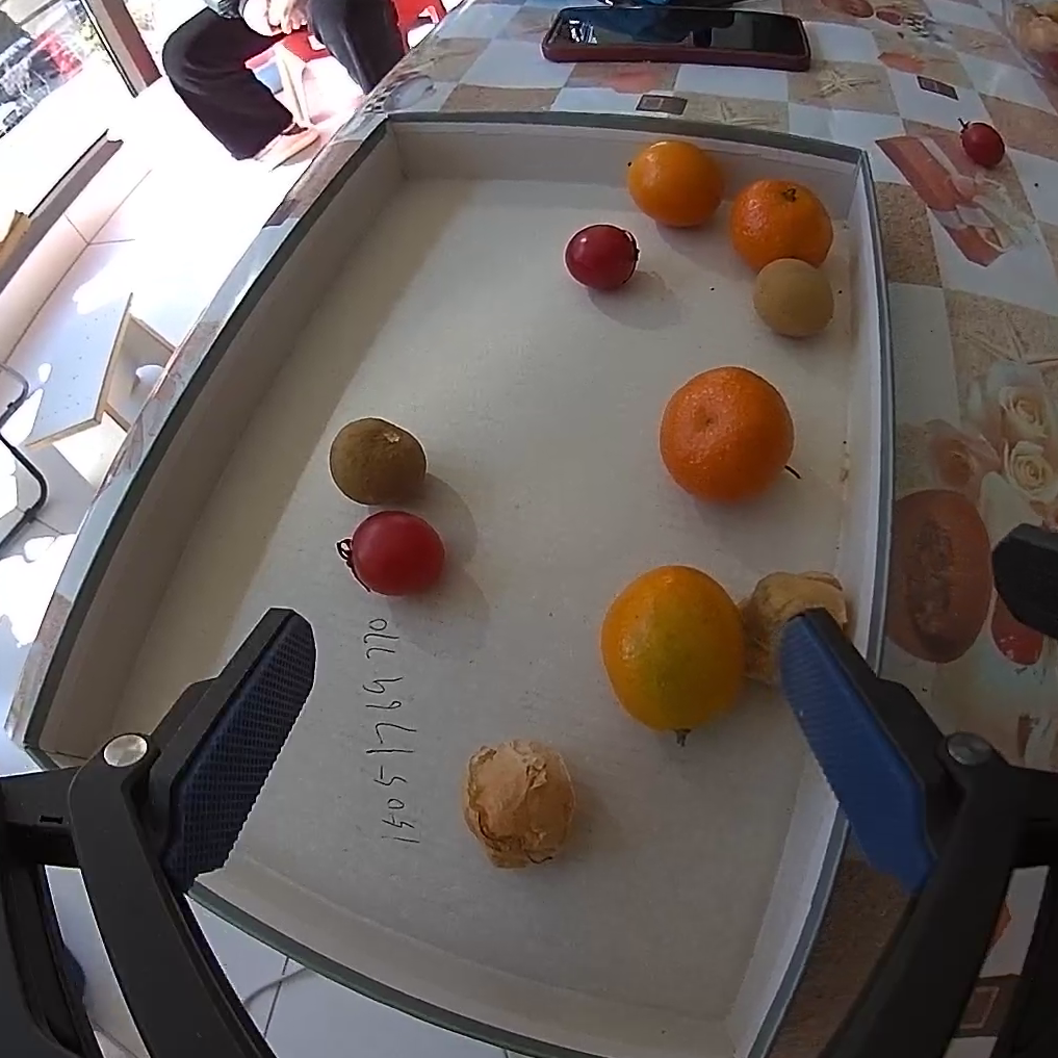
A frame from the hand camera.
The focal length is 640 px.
### For someone facing the lens head-on, which arm, right or left, would have to reach across their body to touch the orange at pixel (724, 435)?
Right

### Seen from in front of a backlit sign showing this photo, does the cherry tomato at pixel (394, 552) appear to the left or right of the orange at pixel (724, 435)?
Left

### Suppose you list the objects from nearest to farthest relative to the camera. Is the orange at pixel (724, 435) listed later than the phone at pixel (586, 31)?
No

### Pick the item nearer the photo's left edge: the cherry tomato at pixel (394, 552) or the phone at pixel (586, 31)?
The cherry tomato

